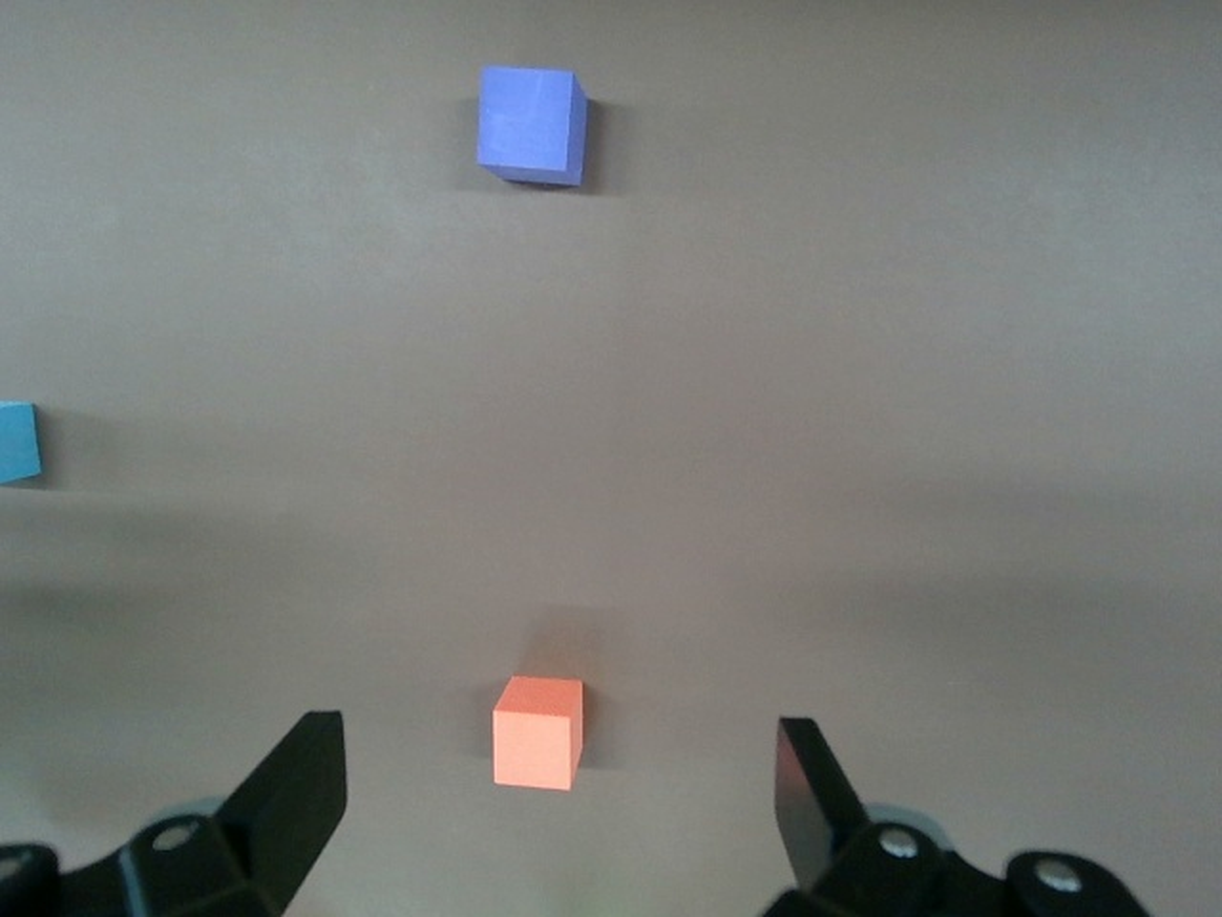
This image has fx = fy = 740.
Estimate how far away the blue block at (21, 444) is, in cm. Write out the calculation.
Actual size ≈ 6.5 cm
Edge pixels: (21, 402), (21, 480)
Apparent size = 480 − 402 = 78 px
Depth = focal length × actual size ÷ apparent size = 740 × 6.5 ÷ 78 = 61.7 cm
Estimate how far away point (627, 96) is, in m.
0.52
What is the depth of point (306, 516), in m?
0.61
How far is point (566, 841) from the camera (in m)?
0.65
